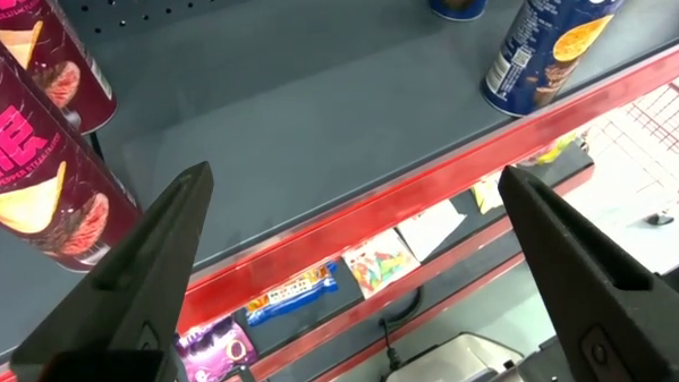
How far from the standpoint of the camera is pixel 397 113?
355 mm

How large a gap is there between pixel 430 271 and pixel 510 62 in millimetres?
491

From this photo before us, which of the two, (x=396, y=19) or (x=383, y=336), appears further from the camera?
(x=383, y=336)

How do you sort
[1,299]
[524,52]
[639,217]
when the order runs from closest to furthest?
[1,299], [524,52], [639,217]

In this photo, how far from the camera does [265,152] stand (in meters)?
0.325

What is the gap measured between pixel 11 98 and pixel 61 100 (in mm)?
165

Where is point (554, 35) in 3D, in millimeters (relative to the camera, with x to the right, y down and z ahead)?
(169, -122, 297)

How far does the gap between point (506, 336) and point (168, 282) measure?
130.5 centimetres

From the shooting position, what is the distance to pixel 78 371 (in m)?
0.061

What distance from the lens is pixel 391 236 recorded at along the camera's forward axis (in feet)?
2.349

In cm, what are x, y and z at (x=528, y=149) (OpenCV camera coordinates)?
(18.6, -4.1, 37.1)

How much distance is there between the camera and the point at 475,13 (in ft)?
1.425

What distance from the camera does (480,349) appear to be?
38.19 inches

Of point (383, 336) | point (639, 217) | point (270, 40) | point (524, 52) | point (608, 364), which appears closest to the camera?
point (608, 364)

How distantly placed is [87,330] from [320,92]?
1.065ft

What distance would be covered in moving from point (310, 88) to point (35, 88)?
0.232 m

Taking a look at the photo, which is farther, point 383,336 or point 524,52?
point 383,336

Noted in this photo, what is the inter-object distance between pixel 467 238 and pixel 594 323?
708 millimetres

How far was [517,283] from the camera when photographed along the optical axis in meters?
1.260

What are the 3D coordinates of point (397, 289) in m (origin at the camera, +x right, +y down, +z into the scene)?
(0.109, 0.189, 0.711)

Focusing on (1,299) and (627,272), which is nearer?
(627,272)

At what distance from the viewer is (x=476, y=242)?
2.549 ft

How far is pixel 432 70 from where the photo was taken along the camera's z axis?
0.390 meters
